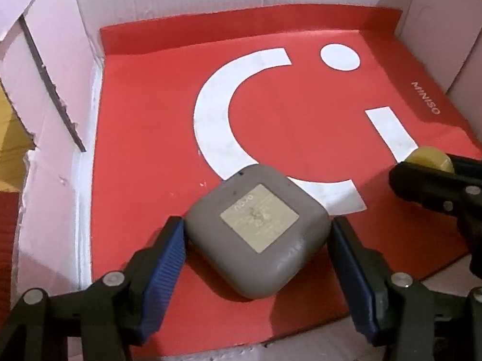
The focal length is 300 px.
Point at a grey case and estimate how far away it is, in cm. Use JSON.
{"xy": [257, 230], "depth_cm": 10.5}
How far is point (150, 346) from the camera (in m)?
0.09
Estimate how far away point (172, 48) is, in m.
0.21
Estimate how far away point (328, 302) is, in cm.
10.8
